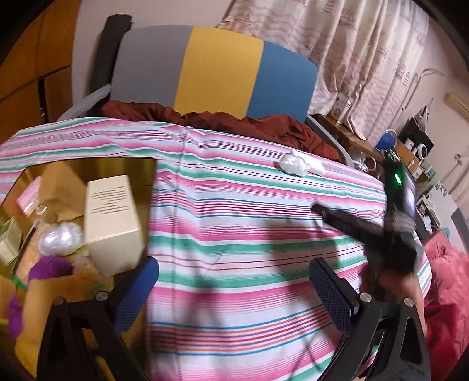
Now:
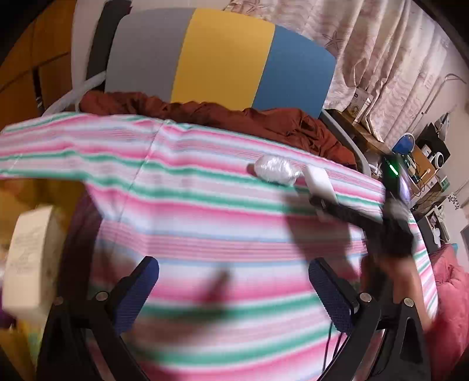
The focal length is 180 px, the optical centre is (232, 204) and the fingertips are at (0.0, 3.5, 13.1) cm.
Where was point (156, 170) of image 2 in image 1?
[194, 160]
